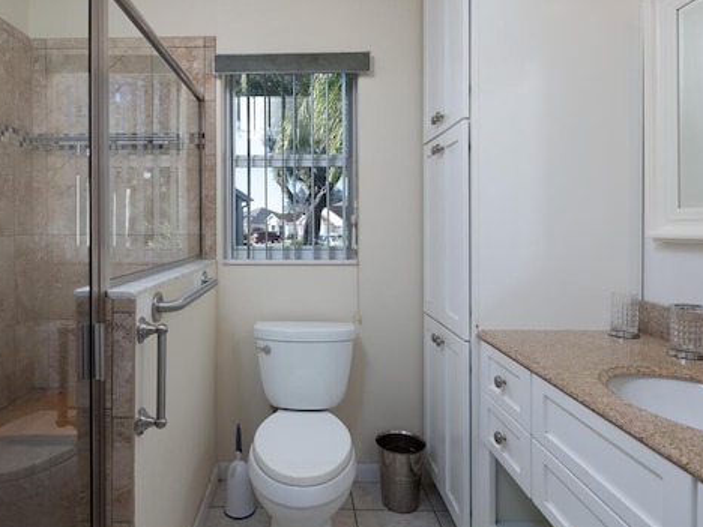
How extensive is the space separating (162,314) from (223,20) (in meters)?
1.51

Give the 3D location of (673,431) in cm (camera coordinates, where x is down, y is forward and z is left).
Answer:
(29, 78, -55)

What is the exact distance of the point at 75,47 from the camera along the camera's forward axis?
1020 millimetres

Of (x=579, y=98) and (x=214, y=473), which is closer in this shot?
(x=579, y=98)

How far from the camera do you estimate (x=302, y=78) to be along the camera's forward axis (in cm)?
209

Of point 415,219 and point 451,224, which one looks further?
point 415,219

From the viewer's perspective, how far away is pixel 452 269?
5.45ft

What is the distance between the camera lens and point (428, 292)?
78.6 inches

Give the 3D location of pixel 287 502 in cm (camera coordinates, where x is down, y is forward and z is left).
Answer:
(71, 134, 20)

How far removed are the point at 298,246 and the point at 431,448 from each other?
1.11m

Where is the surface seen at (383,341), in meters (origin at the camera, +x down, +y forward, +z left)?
(0.38, 2.14, -0.15)

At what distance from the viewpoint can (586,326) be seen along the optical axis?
5.01ft

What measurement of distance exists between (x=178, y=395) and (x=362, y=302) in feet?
3.11

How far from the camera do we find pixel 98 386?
1077 millimetres

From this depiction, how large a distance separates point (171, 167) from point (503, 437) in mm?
1517

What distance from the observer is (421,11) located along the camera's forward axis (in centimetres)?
204

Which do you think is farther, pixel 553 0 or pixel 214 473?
pixel 214 473

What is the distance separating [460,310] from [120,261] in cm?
113

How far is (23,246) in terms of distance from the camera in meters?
0.94

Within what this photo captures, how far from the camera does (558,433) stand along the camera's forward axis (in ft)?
3.52

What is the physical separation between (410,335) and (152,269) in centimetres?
123
